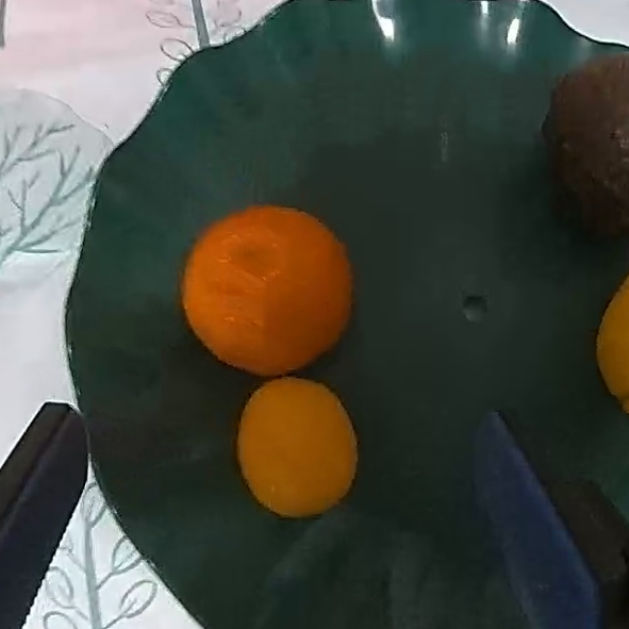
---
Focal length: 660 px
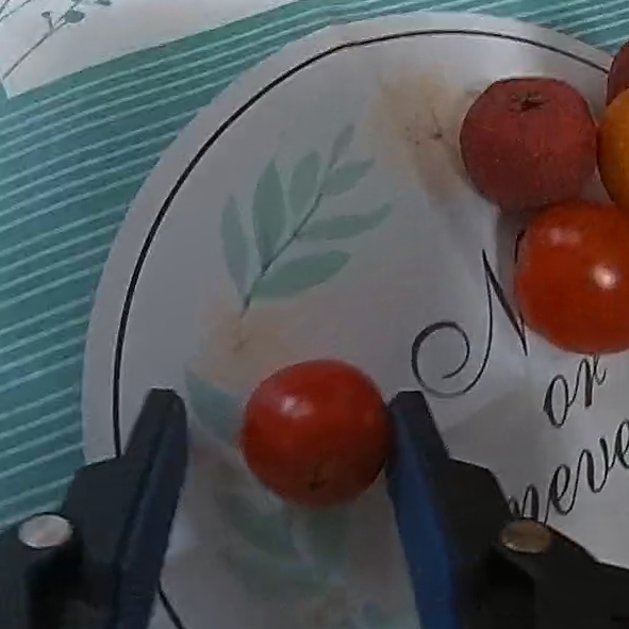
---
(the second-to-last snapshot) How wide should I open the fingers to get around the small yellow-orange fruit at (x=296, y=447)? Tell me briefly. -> The span of the small yellow-orange fruit at (x=296, y=447) from edge to edge is 0.031m.
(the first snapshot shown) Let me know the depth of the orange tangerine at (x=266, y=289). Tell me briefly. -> Measured from the camera, the orange tangerine at (x=266, y=289) is 0.164m away.
